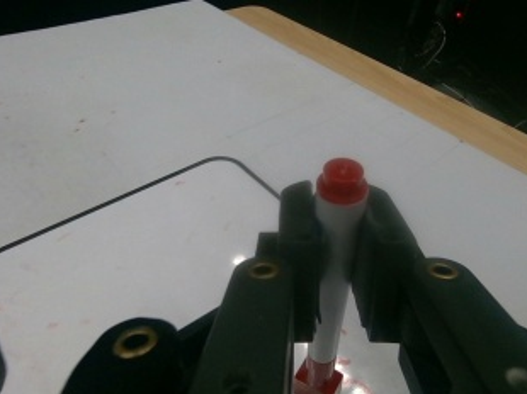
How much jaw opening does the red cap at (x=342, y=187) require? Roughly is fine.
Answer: 1 centimetre
